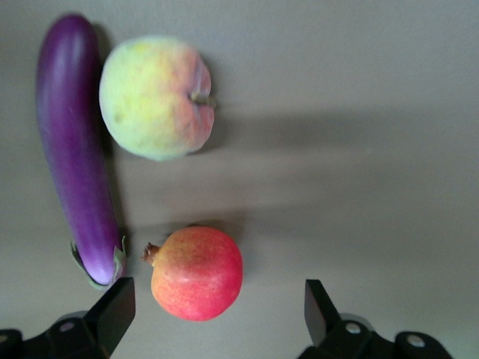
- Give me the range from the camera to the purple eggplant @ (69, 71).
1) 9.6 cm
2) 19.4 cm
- 2
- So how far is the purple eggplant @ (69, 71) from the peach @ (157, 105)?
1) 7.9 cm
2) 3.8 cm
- 1
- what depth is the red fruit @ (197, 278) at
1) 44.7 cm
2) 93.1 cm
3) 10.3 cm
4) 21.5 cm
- 4
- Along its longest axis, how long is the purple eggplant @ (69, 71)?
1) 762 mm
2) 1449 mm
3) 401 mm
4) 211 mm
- 4
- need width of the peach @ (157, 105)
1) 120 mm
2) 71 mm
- 2
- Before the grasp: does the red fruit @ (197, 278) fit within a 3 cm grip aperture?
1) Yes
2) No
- 2
